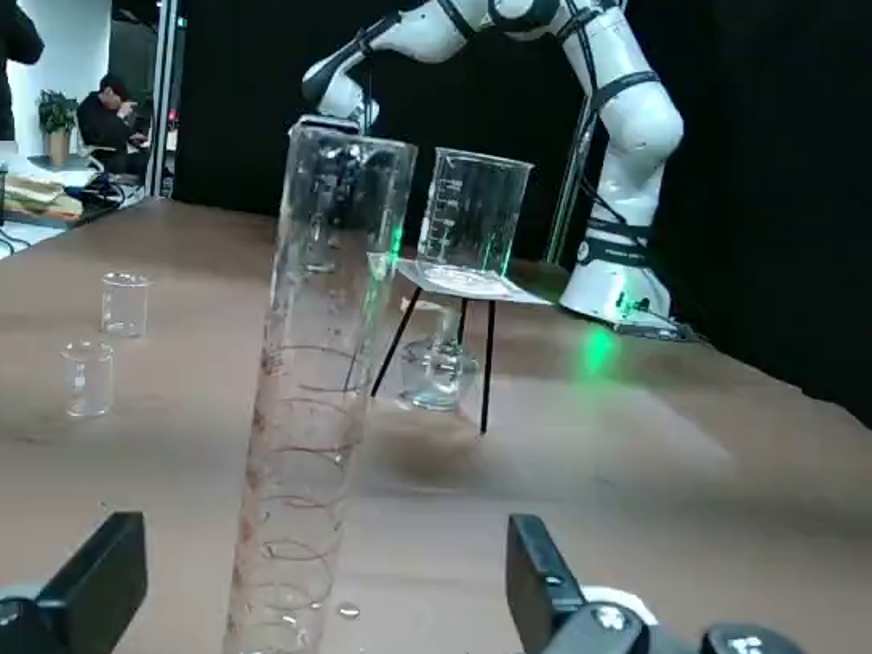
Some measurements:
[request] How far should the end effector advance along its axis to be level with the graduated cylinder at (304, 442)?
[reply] 1.2 centimeters
